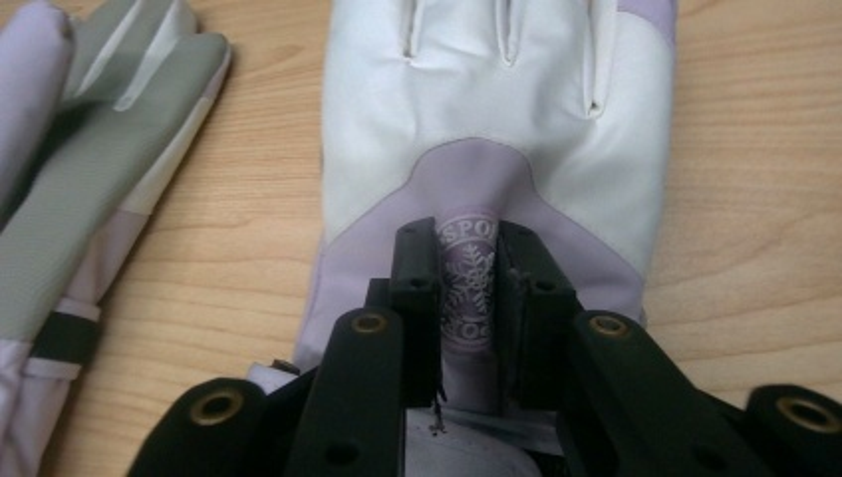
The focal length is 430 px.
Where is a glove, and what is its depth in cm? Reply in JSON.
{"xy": [499, 104], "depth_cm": 9.8}
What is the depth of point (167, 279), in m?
0.173
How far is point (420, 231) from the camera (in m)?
0.096
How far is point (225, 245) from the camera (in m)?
0.173
